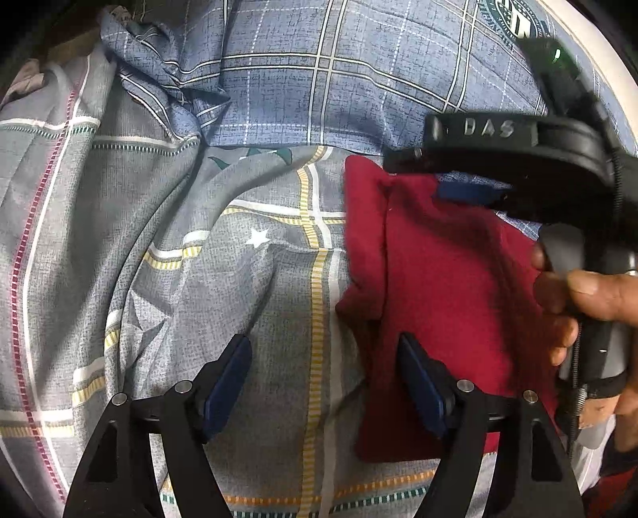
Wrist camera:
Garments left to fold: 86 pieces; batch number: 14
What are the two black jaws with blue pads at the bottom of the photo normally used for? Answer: They are used for gripping and picking up objects.
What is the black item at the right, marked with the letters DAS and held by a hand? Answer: a hand-held gripper device
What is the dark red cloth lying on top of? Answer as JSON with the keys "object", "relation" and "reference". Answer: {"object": "dark red cloth", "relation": "on", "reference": "grey plaid fabric"}
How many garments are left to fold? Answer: 86 pieces
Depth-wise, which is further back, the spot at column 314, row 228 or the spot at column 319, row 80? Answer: Measured from the camera, the farther of the spot at column 314, row 228 and the spot at column 319, row 80 is the spot at column 319, row 80.
